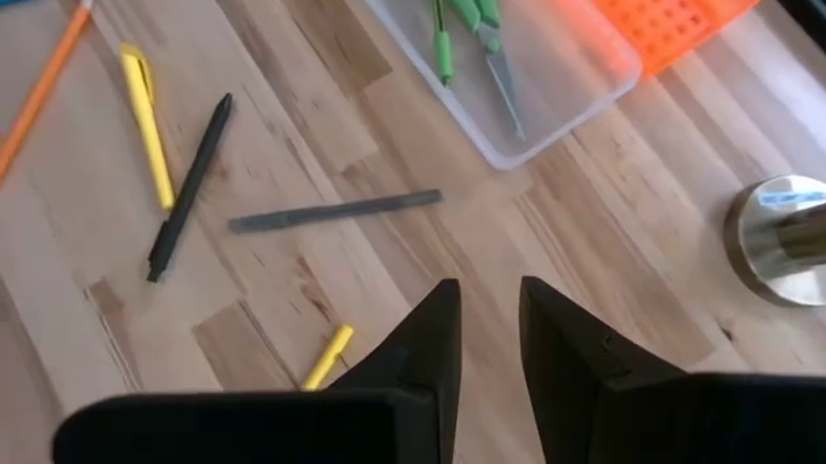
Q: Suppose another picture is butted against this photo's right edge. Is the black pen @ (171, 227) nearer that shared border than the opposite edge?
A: no
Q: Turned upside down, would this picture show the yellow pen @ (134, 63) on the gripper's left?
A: no
